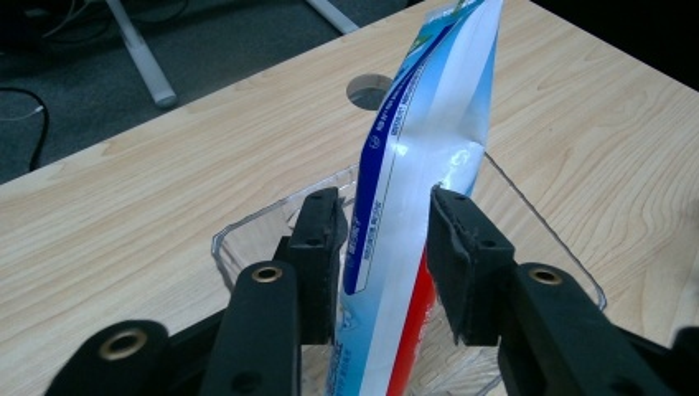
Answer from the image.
distance from camera to the pouch at pixel (429, 149) = 12 cm.
depth reading for the spot at pixel (112, 273) = 23 cm.
dist the pouch at pixel (429, 149) to the spot at pixel (277, 122) = 21 cm.
the spot at pixel (370, 271) or the spot at pixel (23, 238) nearer camera = The spot at pixel (370, 271).
